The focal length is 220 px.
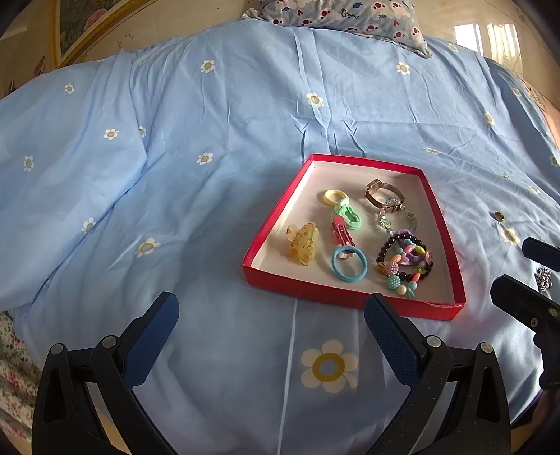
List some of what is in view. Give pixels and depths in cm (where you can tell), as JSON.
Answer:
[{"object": "red tray", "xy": [353, 301], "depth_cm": 17.1}, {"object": "metal ring", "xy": [499, 216]}]

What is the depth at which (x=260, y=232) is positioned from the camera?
23.1 cm

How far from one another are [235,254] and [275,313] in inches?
3.68

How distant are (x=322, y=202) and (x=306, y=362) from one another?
0.219 m

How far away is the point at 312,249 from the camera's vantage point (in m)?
0.220

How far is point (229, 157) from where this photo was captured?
52.5 centimetres

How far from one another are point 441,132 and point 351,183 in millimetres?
393

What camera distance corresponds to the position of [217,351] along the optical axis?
172mm

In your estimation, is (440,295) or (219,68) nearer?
(440,295)

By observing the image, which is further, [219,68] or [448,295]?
[219,68]

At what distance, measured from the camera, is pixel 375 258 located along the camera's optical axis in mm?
222

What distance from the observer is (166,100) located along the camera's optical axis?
545 mm

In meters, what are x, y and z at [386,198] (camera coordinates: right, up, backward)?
(0.165, 0.046, -0.313)

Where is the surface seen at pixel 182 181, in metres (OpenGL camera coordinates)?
(-0.232, 0.110, -0.485)

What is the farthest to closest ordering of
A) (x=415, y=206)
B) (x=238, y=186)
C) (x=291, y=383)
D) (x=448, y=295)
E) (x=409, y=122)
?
(x=409, y=122) → (x=238, y=186) → (x=415, y=206) → (x=448, y=295) → (x=291, y=383)

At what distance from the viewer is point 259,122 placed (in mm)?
528

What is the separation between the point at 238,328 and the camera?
0.613 ft

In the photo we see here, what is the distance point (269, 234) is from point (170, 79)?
0.636 meters
